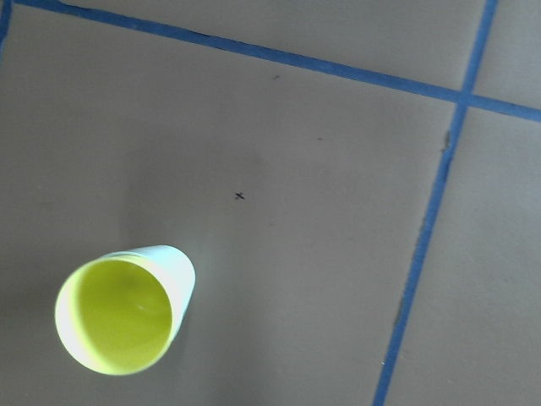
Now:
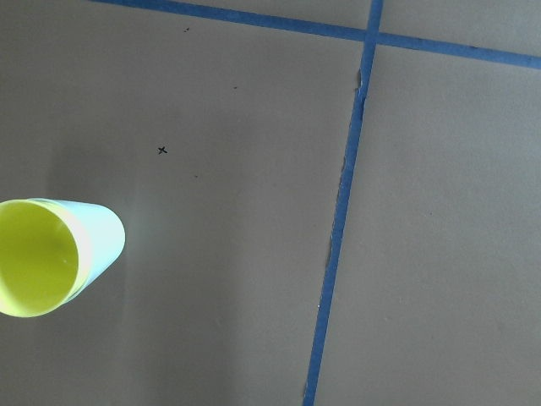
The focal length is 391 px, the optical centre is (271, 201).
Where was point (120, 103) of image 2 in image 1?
[201, 145]
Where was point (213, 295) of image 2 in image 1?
[278, 344]
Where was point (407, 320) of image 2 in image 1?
[470, 384]
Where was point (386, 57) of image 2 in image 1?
[477, 120]
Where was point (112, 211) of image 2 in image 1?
[183, 253]
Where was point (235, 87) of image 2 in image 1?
[319, 138]
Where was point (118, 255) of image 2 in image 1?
[189, 299]
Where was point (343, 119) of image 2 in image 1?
[427, 179]
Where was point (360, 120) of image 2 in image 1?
[444, 182]
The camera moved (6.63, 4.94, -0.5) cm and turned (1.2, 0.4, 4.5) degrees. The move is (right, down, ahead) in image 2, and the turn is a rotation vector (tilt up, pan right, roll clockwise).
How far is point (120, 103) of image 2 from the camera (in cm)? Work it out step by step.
Same point in image 1: (201, 145)
Lens distortion: small
Corrected for the turn = (201, 145) rotated by (-1.2, -0.4, -4.5) degrees = (195, 159)
Disparity in x = 195 - 120 = 75 px
Pixels from centre = 195 - 271 = -76 px
Depth = (focal length * move right - pixels from centre * move ahead) / disparity = (391 * 6.63 - (-76) * (-0.5)) / 75 = (2592.33 - 38) / 75 = 2554.33 / 75 = 34.1 cm
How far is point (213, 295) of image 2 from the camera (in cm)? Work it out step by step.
Same point in image 1: (278, 344)
Lens distortion: small
Corrected for the turn = (278, 344) rotated by (-1.2, -0.4, -4.5) degrees = (287, 352)
Disparity in x = 287 - 213 = 74 px
Pixels from centre = 287 - 271 = 16 px
Depth = (focal length * move right - pixels from centre * move ahead) / disparity = (391 * 6.63 - 16 * (-0.5)) / 74 = (2592.33 - (-8)) / 74 = 2600.33 / 74 = 35.1 cm
